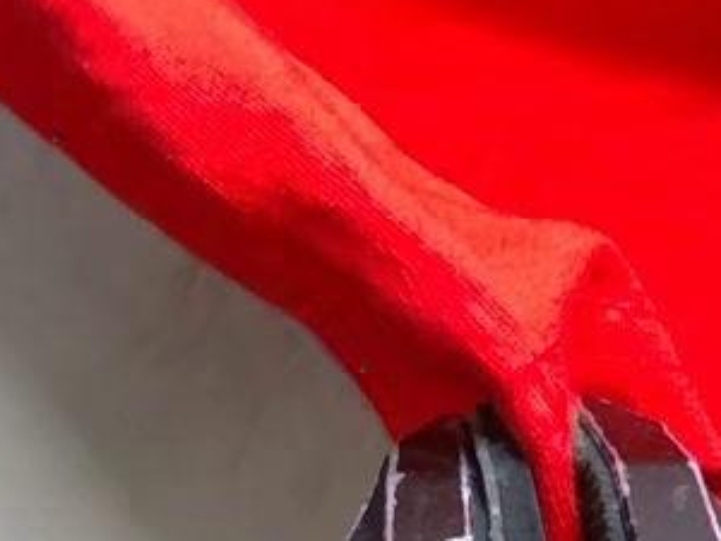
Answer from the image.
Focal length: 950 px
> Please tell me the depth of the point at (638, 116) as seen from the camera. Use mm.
139
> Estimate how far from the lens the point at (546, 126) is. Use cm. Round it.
14
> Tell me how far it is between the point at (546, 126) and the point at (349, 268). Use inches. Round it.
2
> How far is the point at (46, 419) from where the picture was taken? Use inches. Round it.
7
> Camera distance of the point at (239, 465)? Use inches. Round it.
7
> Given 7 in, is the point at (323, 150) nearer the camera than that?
Yes
